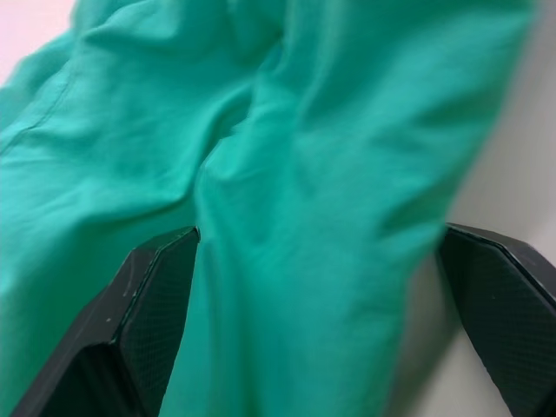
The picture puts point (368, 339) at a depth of 76mm.
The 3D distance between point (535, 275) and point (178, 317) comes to 76mm.
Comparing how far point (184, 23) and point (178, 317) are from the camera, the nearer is point (178, 317).
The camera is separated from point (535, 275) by 64mm.
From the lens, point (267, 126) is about 103mm away.
